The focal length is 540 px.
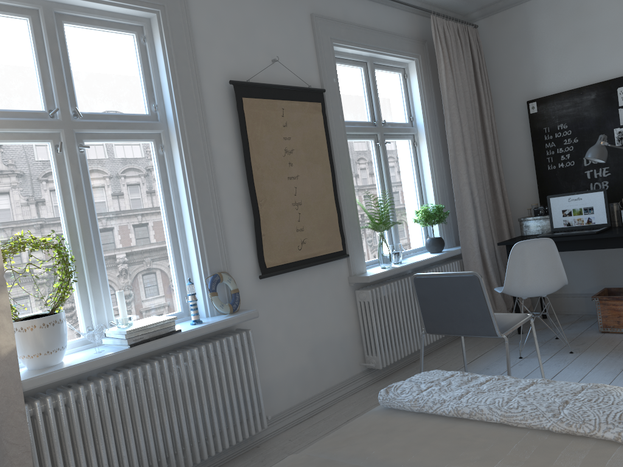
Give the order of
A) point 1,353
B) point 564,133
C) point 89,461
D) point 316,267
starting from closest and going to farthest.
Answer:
point 1,353
point 89,461
point 316,267
point 564,133

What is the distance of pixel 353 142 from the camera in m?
4.03

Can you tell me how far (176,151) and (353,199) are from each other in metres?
1.37

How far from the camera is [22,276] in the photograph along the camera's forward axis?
2.34 meters

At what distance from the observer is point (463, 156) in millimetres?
4428

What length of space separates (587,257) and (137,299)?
3.76 m

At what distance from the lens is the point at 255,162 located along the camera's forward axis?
10.2ft

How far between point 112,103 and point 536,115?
359 cm

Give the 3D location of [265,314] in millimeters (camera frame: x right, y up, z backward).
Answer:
(-267, -411, -3138)

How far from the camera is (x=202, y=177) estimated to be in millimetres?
2873

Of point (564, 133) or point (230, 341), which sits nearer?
point (230, 341)

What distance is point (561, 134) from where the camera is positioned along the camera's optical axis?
4.57m

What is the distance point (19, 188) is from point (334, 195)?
1895mm

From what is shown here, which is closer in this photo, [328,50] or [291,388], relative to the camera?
[291,388]

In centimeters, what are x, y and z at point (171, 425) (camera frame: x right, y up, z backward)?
(-66, -86, -254)

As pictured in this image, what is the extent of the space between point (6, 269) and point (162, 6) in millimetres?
1506

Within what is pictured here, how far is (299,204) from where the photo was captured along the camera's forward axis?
335cm

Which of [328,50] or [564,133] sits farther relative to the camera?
[564,133]

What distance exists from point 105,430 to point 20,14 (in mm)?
1863

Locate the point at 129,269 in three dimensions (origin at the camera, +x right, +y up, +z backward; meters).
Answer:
(-0.91, -0.13, -2.69)

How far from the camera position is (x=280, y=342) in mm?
3206

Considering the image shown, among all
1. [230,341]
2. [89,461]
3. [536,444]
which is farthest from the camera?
[230,341]

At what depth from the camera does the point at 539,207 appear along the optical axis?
14.6ft
